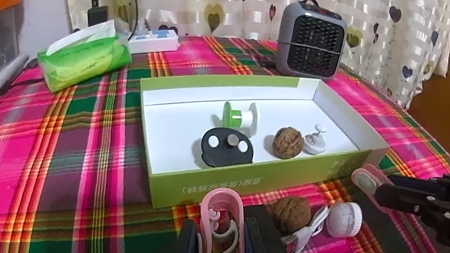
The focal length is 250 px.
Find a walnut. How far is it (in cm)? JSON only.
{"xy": [288, 141], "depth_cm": 21.6}
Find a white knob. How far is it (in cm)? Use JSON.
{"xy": [315, 142], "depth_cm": 23.4}
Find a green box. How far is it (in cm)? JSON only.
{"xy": [259, 176], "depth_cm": 18.1}
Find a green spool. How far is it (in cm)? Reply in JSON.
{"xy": [239, 115], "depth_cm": 23.3}
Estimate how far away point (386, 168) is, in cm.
25.0
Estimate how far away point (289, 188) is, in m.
0.20
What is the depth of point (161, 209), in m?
0.18
